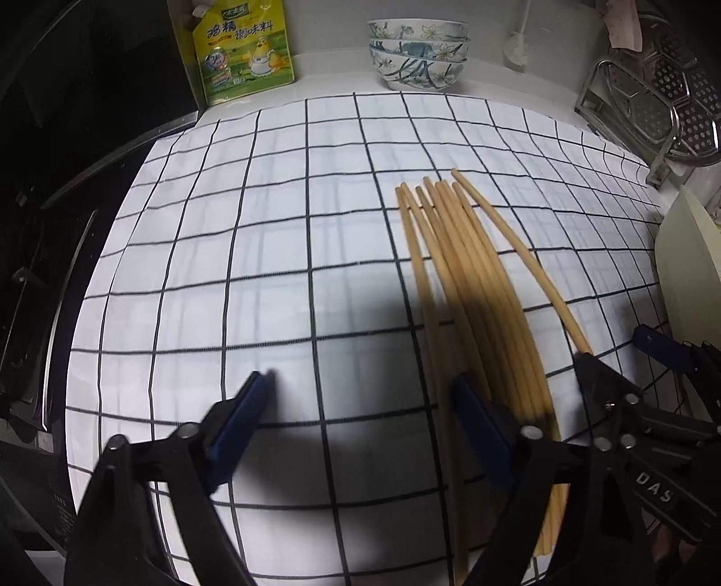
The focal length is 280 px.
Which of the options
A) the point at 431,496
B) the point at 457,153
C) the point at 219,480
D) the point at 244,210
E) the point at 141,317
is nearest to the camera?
the point at 219,480

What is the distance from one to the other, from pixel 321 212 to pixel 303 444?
130 millimetres

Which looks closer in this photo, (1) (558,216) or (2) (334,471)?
(2) (334,471)

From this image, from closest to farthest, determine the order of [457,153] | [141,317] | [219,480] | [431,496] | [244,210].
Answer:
[219,480], [431,496], [141,317], [244,210], [457,153]

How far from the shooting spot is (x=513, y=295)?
13.6cm

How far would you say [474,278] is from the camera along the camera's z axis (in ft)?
0.46

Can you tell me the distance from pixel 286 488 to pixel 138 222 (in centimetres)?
21.2

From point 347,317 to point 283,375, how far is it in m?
0.04

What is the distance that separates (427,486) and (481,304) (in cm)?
9.2

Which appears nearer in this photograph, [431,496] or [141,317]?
[431,496]

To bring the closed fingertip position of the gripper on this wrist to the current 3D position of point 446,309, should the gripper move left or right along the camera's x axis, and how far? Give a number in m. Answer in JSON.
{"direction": "right", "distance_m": 0.044}

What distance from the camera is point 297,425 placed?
11.0 cm

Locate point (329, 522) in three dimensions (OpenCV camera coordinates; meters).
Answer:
(-0.013, 0.095, 0.090)

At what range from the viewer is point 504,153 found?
20.1 centimetres

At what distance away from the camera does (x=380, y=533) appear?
88 mm

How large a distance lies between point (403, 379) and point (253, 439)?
74 mm

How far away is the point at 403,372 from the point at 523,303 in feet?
0.26

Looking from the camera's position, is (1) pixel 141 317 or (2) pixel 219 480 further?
(1) pixel 141 317

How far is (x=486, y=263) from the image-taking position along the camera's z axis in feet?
0.47

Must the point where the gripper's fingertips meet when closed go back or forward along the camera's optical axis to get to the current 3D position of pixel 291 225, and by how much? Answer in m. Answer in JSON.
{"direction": "forward", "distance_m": 0.028}

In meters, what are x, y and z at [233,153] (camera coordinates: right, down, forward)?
(-0.107, -0.126, 0.193)

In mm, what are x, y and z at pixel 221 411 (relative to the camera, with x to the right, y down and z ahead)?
(-47, 37, 80)

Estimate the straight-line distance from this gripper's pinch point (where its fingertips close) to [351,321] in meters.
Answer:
0.03

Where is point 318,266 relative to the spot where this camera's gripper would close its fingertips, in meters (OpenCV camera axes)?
(-0.022, -0.054, 0.015)

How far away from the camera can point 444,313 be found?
0.13m

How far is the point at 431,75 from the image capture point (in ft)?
0.70

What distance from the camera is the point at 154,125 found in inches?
9.35
